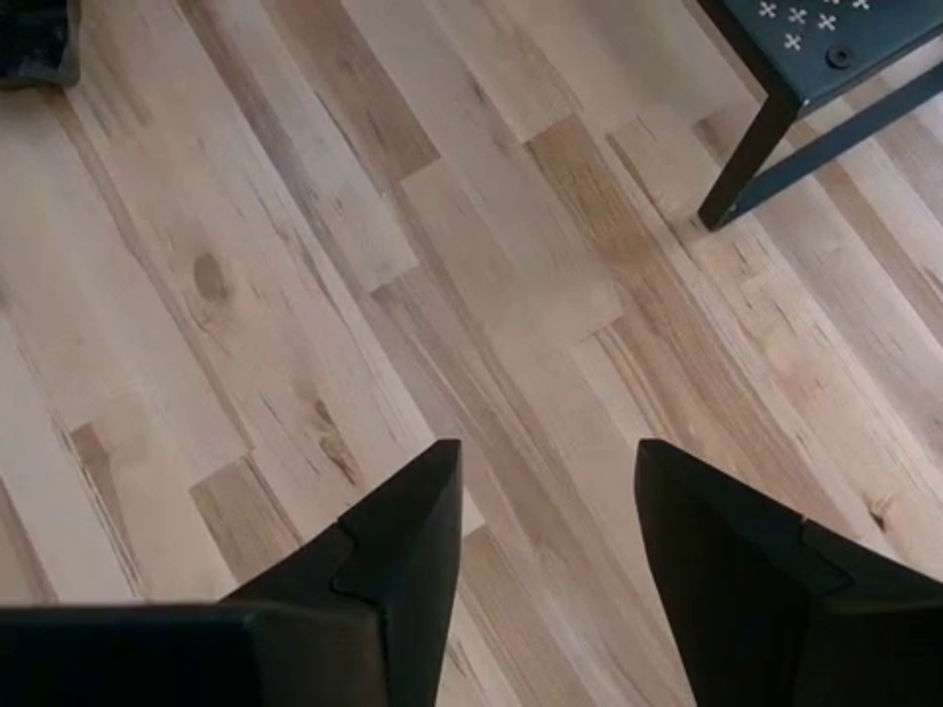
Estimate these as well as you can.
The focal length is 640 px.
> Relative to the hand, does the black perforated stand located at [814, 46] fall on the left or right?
right
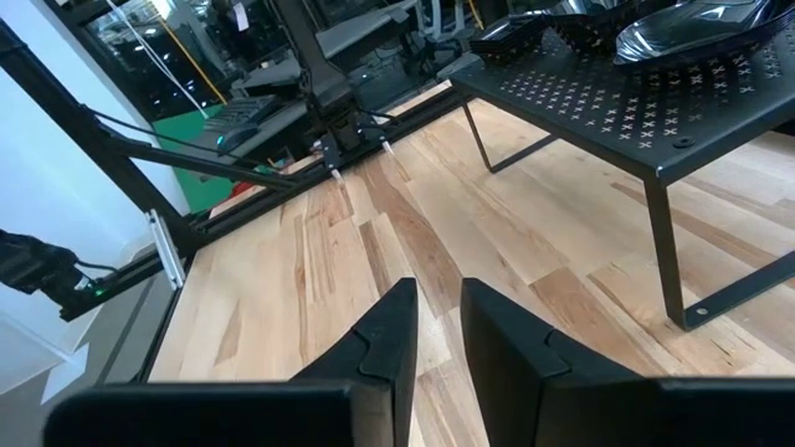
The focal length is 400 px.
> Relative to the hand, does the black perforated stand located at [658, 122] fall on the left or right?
right
